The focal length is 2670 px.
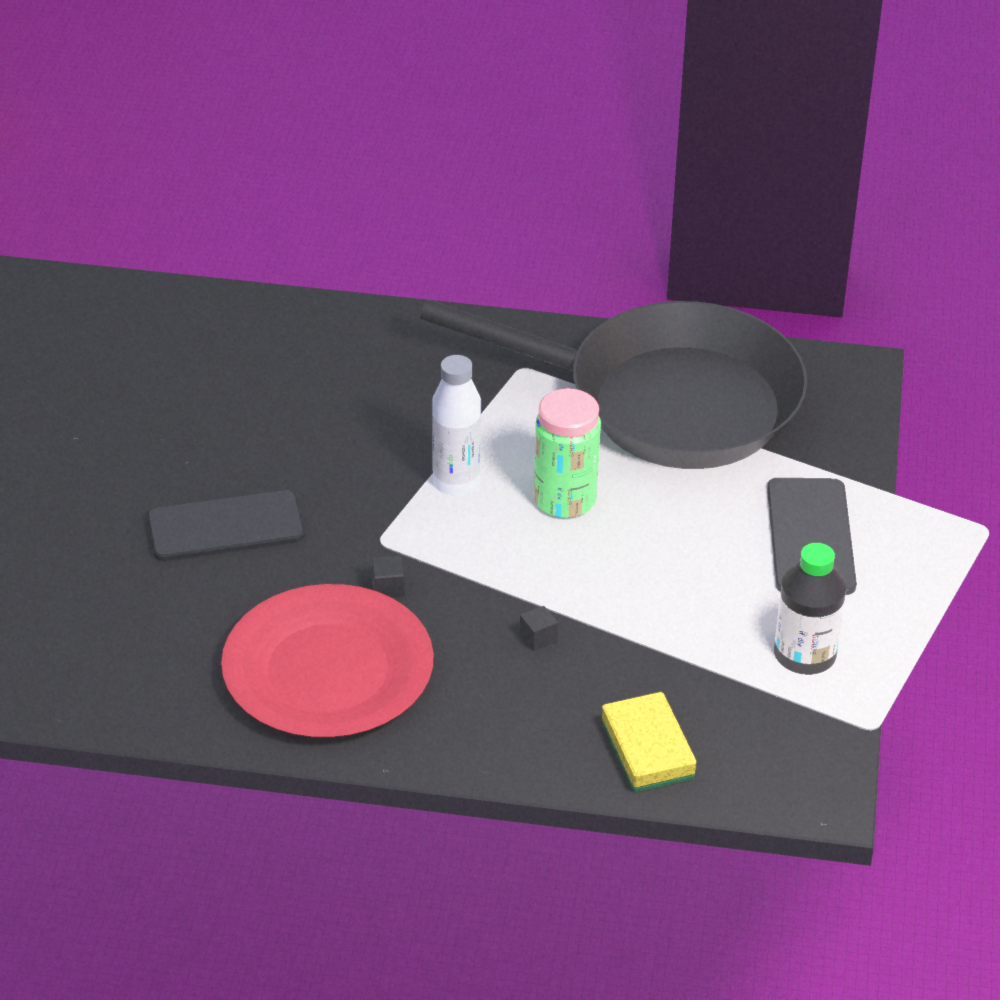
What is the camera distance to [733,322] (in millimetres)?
2812

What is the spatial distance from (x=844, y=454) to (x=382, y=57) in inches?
84.97

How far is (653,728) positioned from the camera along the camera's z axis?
2.40 metres

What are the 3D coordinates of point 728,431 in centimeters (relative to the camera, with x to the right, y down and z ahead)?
(23.4, -7.0, 272.9)

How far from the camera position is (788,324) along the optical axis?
162.81 inches

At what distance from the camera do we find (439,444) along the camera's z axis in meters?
2.62

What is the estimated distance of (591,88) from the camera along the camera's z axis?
15.111 feet

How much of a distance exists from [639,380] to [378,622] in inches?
17.57

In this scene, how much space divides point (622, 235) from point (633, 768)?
2044 millimetres

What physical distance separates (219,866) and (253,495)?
83.2 cm

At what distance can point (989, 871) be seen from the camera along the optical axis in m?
3.34

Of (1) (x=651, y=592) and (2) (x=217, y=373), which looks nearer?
(1) (x=651, y=592)

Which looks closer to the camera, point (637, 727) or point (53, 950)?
point (637, 727)

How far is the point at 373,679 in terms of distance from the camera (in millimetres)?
2470

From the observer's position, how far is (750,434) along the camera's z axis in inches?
107.34

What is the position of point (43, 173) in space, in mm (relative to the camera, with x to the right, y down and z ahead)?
(-754, -539, 4403)

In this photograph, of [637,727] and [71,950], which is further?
[71,950]
